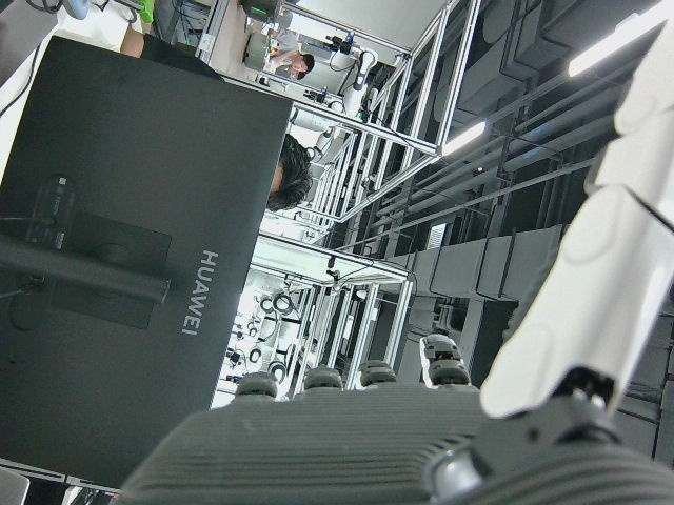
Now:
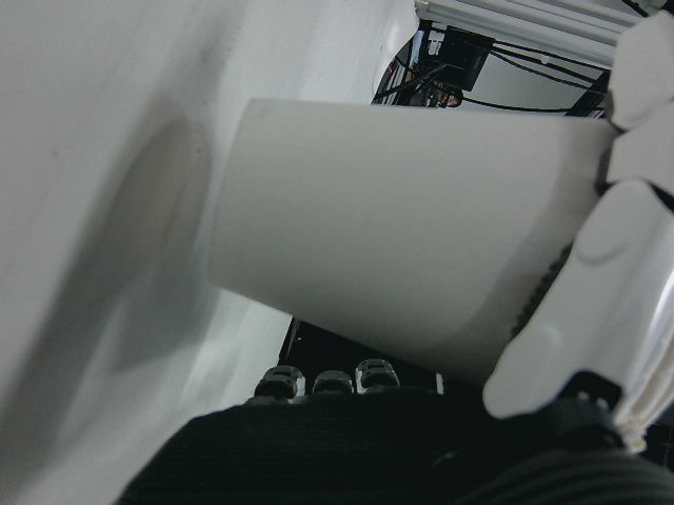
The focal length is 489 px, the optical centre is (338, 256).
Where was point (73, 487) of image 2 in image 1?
out of view
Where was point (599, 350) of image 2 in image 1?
moved
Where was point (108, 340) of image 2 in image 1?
out of view
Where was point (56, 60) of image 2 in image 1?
out of view
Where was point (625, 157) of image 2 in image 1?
moved
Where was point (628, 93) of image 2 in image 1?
moved
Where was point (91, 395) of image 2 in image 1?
out of view
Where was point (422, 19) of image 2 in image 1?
out of view
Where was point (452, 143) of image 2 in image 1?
out of view
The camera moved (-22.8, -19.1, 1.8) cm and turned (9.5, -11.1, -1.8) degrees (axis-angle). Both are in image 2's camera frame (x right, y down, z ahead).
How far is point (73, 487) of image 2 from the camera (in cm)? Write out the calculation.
Match in image 1: out of view, so can't triangulate
Depth by eye ≈ 13.3 cm
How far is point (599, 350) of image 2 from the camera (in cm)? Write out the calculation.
Match in image 1: it moved, so can't triangulate
Depth by eye ≈ 7.3 cm
